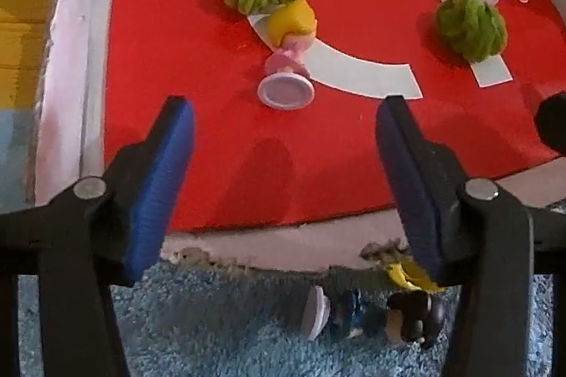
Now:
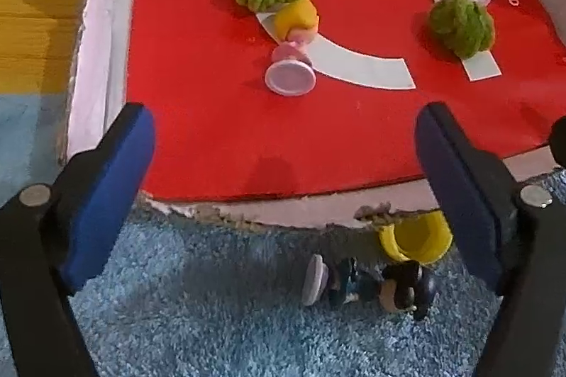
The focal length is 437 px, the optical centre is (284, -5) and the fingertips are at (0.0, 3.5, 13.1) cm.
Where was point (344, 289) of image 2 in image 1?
[347, 324]
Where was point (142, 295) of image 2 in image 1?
[130, 330]
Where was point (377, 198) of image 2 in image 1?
[385, 229]
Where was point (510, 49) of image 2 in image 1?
[520, 51]
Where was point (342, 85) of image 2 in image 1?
[343, 96]
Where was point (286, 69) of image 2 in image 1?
[281, 81]
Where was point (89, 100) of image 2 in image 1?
[61, 117]
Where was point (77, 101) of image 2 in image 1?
[47, 119]
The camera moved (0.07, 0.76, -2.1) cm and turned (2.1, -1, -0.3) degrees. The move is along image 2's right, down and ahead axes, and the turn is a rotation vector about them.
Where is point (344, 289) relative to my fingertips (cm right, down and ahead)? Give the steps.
In image 1: (347, 324)
Lens distortion: too large to triangulate
Depth ≈ 12.9 cm
Right of the camera ≈ 2.1 cm
Down from the camera ≈ 10.5 cm
Offset = (right, down, depth) - fingertips = (2.1, 10.5, 12.9) - (0.0, 3.5, 13.1) = (2.1, 7.0, -0.2) cm
Would closing now pinch that exact spot? no
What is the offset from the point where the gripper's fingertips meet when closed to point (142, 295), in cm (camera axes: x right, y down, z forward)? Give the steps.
In image 1: (130, 330)
Lens distortion: too large to triangulate
Depth ≈ 12.8 cm
Right of the camera ≈ -5.3 cm
Down from the camera ≈ 11.2 cm
Offset = (right, down, depth) - fingertips = (-5.3, 11.2, 12.8) - (0.0, 3.5, 13.1) = (-5.3, 7.7, -0.3) cm
Would closing now pinch that exact spot? no
